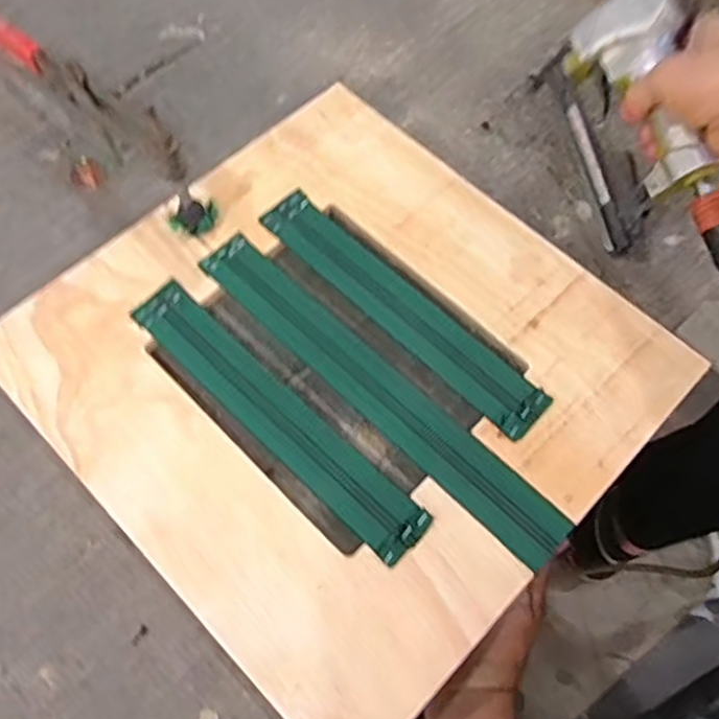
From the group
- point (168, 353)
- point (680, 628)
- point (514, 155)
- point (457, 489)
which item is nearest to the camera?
point (457, 489)

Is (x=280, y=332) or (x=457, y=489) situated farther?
(x=280, y=332)

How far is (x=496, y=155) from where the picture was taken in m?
0.653

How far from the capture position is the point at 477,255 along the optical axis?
58.9 centimetres

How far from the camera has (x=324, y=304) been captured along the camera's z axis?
586mm

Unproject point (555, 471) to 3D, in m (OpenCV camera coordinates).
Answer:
(0.143, 0.082, 0.509)

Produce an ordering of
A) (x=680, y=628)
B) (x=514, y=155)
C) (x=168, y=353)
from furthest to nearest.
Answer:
(x=680, y=628), (x=514, y=155), (x=168, y=353)

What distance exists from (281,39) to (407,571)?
54.9 centimetres

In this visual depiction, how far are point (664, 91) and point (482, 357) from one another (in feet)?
0.765

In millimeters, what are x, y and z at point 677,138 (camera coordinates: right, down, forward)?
(243, -168, 544)

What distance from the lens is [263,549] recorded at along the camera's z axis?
491mm

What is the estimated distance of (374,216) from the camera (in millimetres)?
611

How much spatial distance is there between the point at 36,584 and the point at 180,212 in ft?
1.019

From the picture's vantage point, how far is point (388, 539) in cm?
48.8

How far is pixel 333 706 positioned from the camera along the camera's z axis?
0.443 metres

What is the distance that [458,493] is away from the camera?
1.651ft

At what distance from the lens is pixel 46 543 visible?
0.511 meters

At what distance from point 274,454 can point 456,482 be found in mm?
136

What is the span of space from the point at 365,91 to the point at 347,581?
0.461m

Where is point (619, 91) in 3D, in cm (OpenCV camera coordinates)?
(21.3, -21.9, 58.7)

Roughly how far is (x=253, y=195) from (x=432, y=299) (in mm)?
182

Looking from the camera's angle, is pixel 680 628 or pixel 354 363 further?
pixel 680 628

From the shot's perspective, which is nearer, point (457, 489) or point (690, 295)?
point (457, 489)
